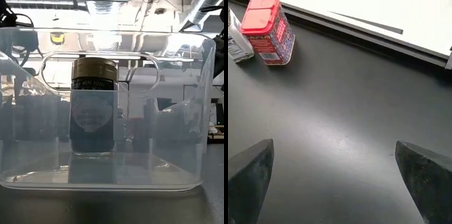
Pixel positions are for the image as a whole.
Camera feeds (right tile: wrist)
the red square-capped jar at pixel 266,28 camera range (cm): 26.6
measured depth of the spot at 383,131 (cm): 28.2
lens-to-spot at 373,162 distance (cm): 26.8
